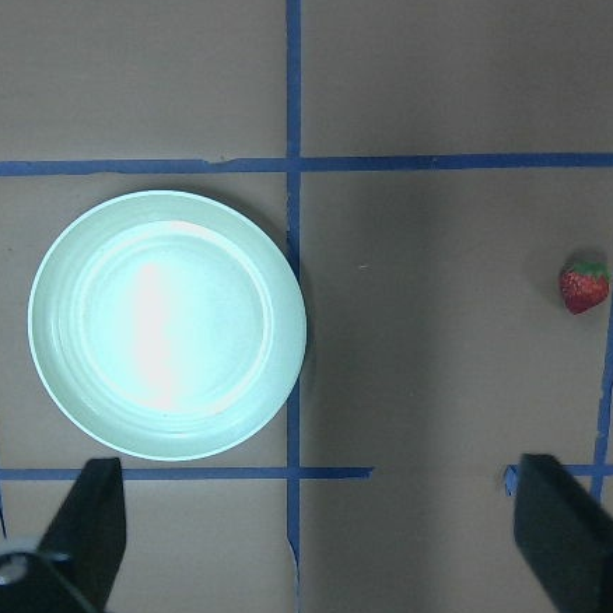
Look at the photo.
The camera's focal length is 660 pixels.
### Hmm, which would you say is smaller in real life, the strawberry near <582, 279> or the pale green plate near <168, 318>?
A) the strawberry
B) the pale green plate
A)

### Relative to the pale green plate near <168, 318>, which way is the strawberry near <582, 279> in the photo: right or left?
A) right
B) left
A)

